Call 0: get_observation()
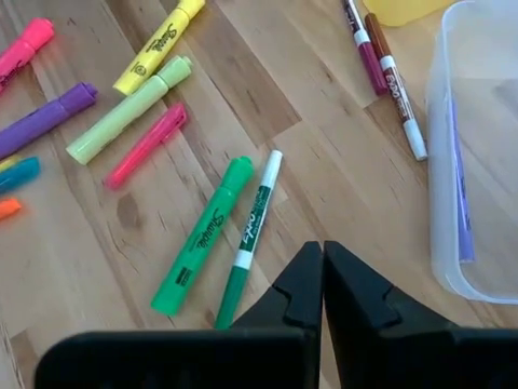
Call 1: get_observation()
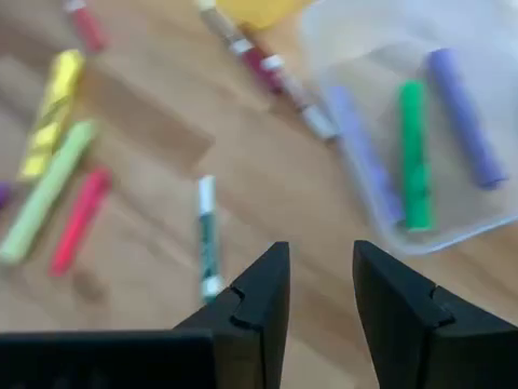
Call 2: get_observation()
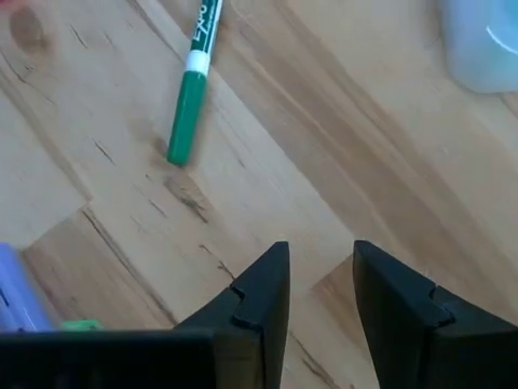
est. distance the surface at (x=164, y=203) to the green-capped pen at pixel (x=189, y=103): 5 centimetres
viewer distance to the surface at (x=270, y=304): 7 centimetres
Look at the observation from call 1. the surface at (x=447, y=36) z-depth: 29 centimetres
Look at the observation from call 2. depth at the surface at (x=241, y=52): 19 centimetres
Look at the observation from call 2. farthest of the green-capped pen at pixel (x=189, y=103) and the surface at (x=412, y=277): the green-capped pen at pixel (x=189, y=103)
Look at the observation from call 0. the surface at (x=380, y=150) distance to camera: 26 centimetres
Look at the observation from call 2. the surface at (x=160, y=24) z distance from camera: 19 centimetres
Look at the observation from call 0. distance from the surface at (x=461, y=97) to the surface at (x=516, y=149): 6 centimetres
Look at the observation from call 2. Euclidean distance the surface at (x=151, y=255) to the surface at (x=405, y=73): 16 centimetres
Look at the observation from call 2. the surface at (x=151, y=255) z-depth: 17 centimetres
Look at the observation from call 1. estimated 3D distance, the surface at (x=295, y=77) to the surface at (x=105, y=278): 22 centimetres
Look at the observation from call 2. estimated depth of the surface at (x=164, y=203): 18 centimetres
